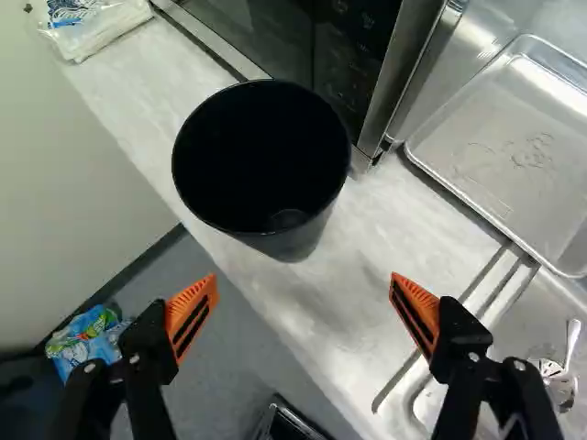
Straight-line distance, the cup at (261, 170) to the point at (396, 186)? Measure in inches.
6.7 inches
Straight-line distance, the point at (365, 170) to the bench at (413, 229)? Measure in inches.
3.5 inches
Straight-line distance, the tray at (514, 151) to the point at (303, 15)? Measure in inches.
12.0 inches
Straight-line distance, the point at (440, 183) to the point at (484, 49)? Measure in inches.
5.5 inches
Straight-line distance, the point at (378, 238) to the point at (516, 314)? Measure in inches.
6.2 inches
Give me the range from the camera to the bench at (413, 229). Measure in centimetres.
25.0 centimetres
